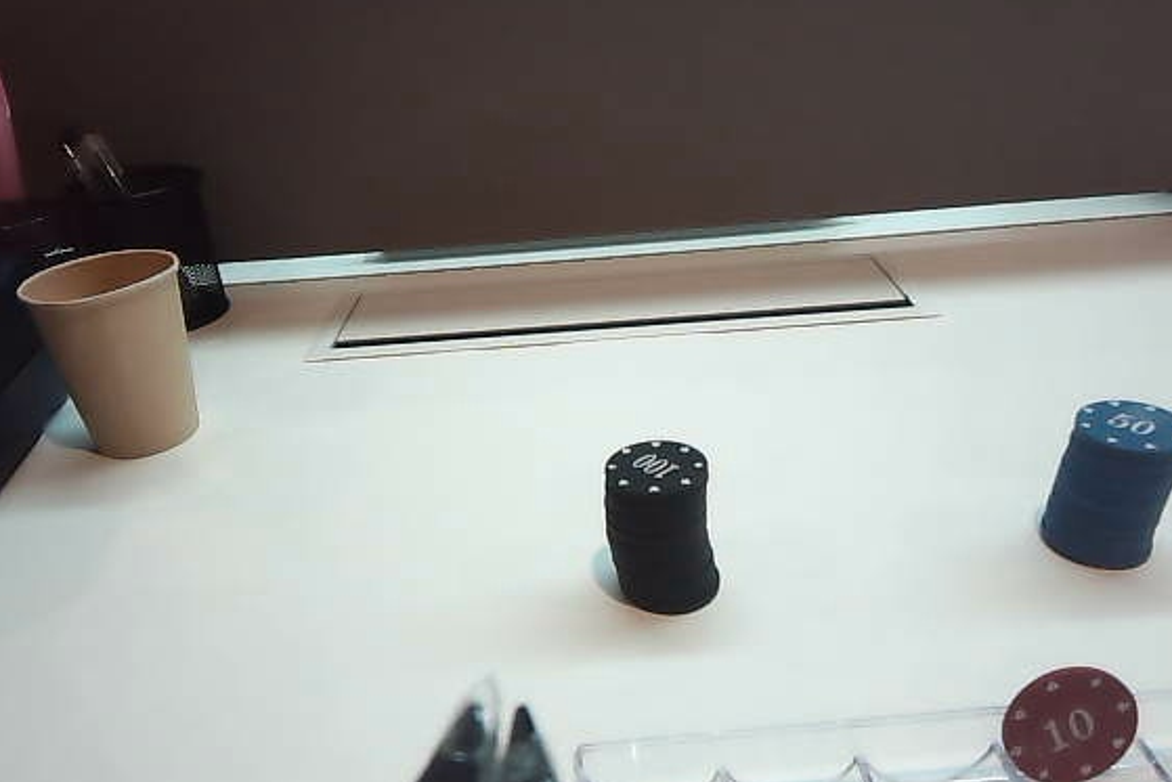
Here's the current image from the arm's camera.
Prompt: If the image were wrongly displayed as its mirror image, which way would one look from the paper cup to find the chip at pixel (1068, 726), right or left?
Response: left

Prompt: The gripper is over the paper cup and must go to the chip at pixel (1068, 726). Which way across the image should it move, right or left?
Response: right

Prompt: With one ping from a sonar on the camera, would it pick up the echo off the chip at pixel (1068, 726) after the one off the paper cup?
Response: no

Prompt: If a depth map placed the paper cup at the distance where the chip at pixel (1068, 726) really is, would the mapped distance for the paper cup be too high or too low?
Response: too low

